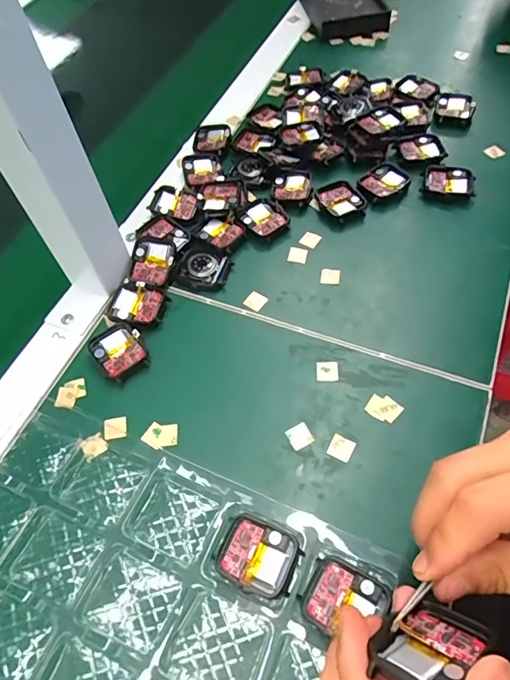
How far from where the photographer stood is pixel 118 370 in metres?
0.355

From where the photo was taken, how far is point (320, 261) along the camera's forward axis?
0.410 meters

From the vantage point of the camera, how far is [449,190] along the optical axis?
17.37 inches

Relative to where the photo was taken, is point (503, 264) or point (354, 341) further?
point (503, 264)

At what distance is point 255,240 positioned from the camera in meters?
0.421

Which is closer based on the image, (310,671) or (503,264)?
(310,671)

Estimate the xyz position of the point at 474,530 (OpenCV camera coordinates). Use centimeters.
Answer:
(9.0, 7.9, 19.6)

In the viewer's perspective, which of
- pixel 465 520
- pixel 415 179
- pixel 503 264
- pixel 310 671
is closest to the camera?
pixel 465 520

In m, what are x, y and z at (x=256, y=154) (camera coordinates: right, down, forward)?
(0.002, -0.181, 0.465)

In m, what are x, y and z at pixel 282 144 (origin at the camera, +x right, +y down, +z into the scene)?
(0.027, -0.195, 0.476)

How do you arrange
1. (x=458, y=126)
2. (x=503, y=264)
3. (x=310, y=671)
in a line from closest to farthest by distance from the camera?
(x=310, y=671) → (x=503, y=264) → (x=458, y=126)

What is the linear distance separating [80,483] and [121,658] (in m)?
0.105

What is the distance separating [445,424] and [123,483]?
0.724 feet

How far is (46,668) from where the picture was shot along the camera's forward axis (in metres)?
0.263

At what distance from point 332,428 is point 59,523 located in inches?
7.41

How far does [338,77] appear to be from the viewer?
0.544 meters

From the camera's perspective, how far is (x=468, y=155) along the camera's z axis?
471 millimetres

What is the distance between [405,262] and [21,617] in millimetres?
375

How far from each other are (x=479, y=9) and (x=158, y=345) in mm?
677

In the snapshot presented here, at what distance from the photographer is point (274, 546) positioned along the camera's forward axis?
0.279 metres

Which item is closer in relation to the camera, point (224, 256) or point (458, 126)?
point (224, 256)

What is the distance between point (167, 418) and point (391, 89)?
43.1 cm

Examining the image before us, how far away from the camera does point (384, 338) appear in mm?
365
